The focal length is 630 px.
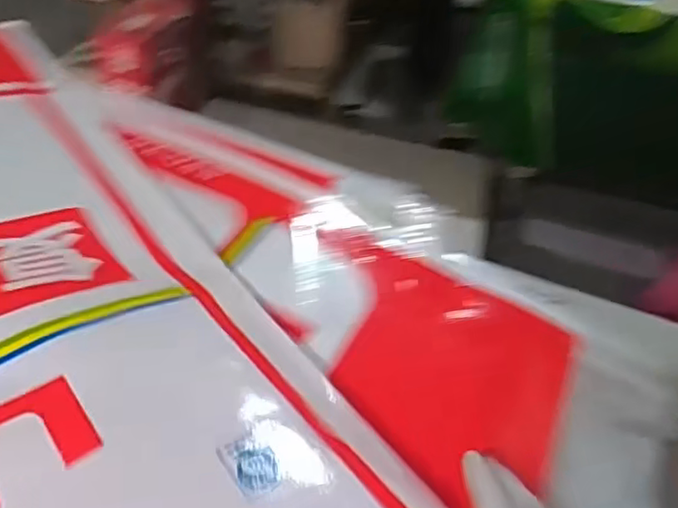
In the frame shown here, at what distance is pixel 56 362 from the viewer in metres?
0.431

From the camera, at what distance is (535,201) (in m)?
2.036

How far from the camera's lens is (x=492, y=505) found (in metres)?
0.385

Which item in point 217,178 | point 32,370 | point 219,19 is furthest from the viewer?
point 219,19

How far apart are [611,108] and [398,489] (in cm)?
158.5

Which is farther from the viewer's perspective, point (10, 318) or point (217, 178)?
point (217, 178)

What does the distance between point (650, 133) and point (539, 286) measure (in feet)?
3.940

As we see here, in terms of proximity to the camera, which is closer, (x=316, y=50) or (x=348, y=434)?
(x=348, y=434)

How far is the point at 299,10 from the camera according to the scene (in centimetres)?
166.3

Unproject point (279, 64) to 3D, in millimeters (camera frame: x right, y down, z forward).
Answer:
(-170, -537, 1755)

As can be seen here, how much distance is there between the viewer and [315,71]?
1700mm

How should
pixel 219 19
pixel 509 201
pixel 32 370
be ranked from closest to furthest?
1. pixel 32 370
2. pixel 509 201
3. pixel 219 19

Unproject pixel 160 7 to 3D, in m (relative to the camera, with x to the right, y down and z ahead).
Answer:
(-0.419, -0.581, 1.450)

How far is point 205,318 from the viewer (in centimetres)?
48.0

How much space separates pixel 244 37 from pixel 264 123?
0.557 meters

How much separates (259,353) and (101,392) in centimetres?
11.1

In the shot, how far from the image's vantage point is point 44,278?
1.620ft

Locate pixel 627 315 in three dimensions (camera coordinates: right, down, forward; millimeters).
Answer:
(293, 62, 646)

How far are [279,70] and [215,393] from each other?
1.468m

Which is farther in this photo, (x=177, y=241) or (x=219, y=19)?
(x=219, y=19)

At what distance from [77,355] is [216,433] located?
0.113m

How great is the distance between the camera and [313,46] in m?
1.676

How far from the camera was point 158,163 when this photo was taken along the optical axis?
2.225ft
